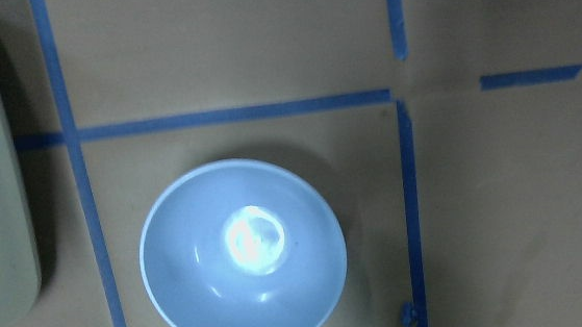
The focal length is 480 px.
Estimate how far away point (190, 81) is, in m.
0.341
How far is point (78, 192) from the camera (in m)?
0.360
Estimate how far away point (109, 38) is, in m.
0.332
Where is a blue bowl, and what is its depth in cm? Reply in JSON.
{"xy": [244, 253], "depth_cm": 37.3}
